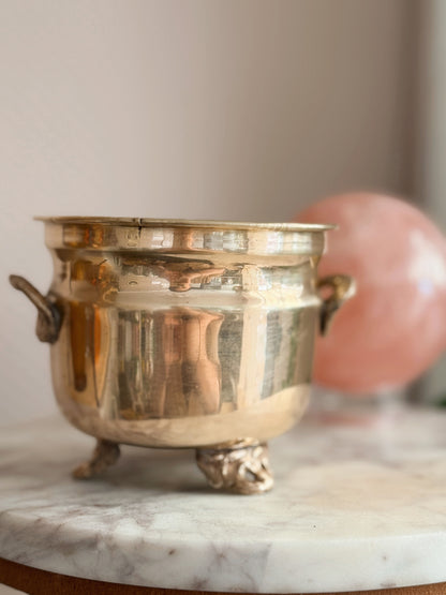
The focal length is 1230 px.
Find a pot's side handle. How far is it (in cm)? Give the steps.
Position in the image: (44, 310)
Edge pixels: (17, 274), (57, 338)
Apparent size = √((57 − 17)² + (338 − 274)²) = 75 px
True size ≈ 3.7 cm
Distance = focal length × true size / apparent size = 1230 × 3.7 / 75 = 60.7 cm
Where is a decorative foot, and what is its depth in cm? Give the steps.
Position in the image: (237, 467)
Edge pixels: (196, 459), (271, 474)
Apparent size = √((271 − 196)² + (474 − 459)²) = 76 px
True size ≈ 3.8 cm
Distance = focal length × true size / apparent size = 1230 × 3.8 / 76 = 61.5 cm
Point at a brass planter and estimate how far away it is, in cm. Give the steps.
Position in the image: (184, 337)
Edge pixels: (14, 285), (310, 356)
Apparent size = √((310 − 14)² + (356 − 285)²) = 304 px
True size ≈ 14.6 cm
Distance = focal length × true size / apparent size = 1230 × 14.6 / 304 = 59.1 cm
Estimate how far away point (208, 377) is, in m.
0.587
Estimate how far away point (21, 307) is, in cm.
80.0
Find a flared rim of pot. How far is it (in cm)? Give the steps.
Position in the image: (187, 224)
Edge pixels: (34, 218), (337, 226)
Apparent size = √((337 − 34)² + (226 − 218)²) = 303 px
True size ≈ 14.0 cm
Distance = focal length × true size / apparent size = 1230 × 14.0 / 303 = 56.8 cm
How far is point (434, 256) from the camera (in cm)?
77.3
